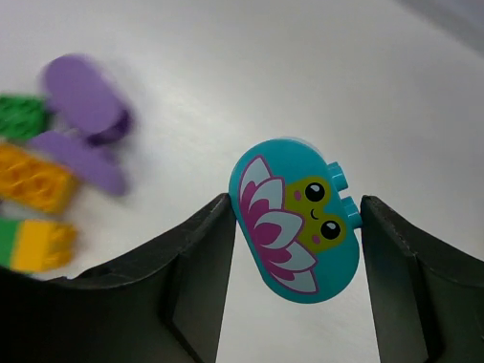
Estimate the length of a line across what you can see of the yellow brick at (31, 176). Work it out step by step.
Physical size: about 3.4 cm
Endpoints: (22, 203), (38, 157)
Size in the image = sqrt((38 - 22)^2 + (203 - 157)^2) = 49 px
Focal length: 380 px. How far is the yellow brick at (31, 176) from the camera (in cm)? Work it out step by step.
Distance from the camera = focal length * physical size / size in the image = 380 * 3.4 / 49 = 26.4 cm
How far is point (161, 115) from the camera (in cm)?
30.2
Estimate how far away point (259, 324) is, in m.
0.28
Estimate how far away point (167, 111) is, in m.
0.30
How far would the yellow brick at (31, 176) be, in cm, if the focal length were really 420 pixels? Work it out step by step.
Distance from the camera = focal length * physical size / size in the image = 420 * 3.4 / 49 = 29.1 cm
